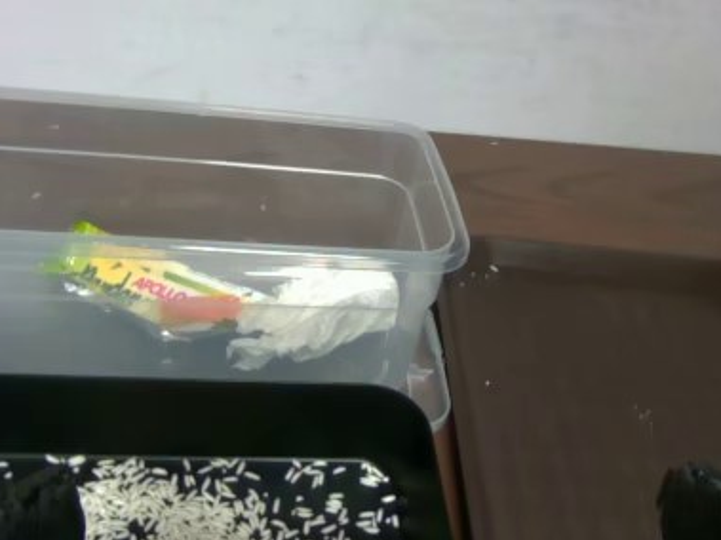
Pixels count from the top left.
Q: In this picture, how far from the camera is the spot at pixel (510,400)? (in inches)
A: The photo places the spot at pixel (510,400) at a depth of 12.9 inches.
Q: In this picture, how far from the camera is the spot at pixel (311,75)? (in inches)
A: The photo places the spot at pixel (311,75) at a depth of 22.6 inches.
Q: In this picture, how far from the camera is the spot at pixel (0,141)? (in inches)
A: The photo places the spot at pixel (0,141) at a depth of 13.4 inches.
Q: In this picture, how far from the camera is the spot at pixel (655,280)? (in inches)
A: The photo places the spot at pixel (655,280) at a depth of 17.1 inches.
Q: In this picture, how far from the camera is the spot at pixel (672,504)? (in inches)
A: The photo places the spot at pixel (672,504) at a depth of 3.5 inches.
